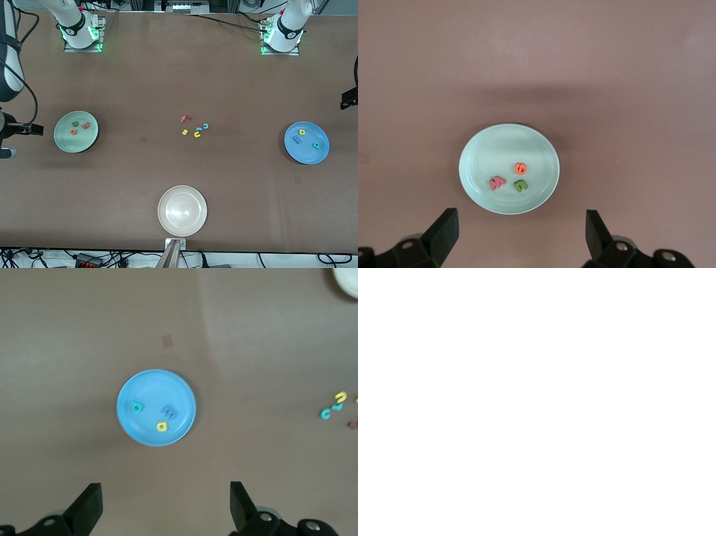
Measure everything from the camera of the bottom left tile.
the blue plate at 157,388 along-axis distance ahead of gripper: 0.40 m.
sideways and up-down fingertip shift to the blue plate at 157,388: Left 0.05 m; up 0.07 m.
